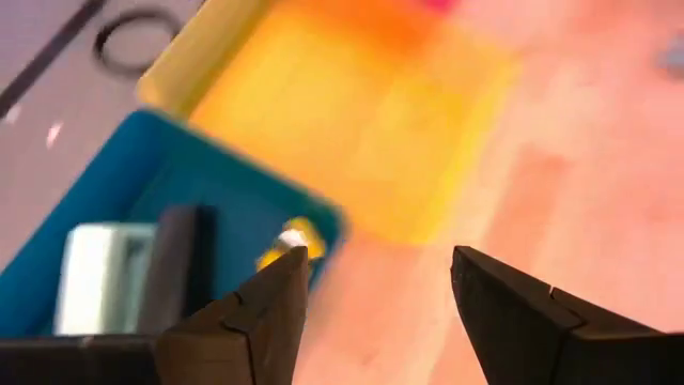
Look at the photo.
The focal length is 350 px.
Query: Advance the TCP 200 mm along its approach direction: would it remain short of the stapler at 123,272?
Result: no
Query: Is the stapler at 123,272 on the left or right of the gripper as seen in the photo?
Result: left
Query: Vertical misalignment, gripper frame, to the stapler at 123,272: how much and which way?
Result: down 83 mm
